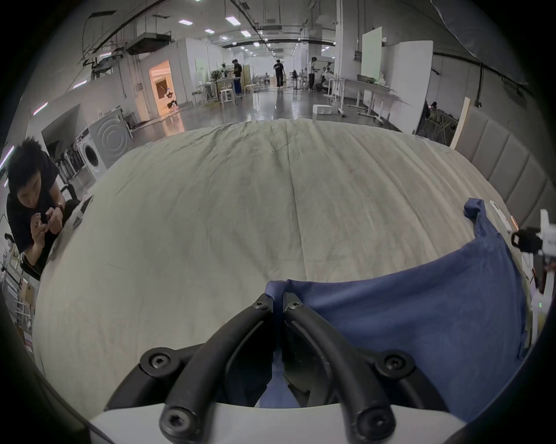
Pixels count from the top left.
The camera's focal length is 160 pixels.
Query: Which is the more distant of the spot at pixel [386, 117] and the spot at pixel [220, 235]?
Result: the spot at pixel [386, 117]
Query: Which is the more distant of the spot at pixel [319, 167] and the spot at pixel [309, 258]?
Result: the spot at pixel [319, 167]
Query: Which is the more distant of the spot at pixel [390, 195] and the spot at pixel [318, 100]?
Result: the spot at pixel [318, 100]
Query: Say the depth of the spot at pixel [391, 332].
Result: 114 mm
